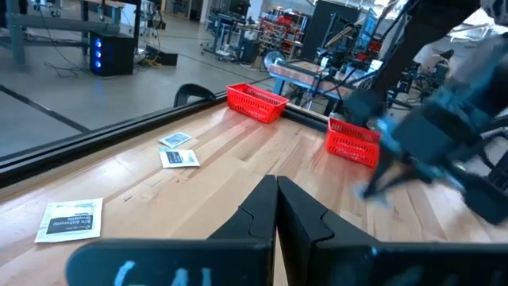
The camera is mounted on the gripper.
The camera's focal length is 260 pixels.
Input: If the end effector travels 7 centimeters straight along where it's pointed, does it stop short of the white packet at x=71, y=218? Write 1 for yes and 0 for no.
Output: 1
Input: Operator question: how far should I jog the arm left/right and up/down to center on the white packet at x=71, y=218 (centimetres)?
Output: left 20.0, down 10.4
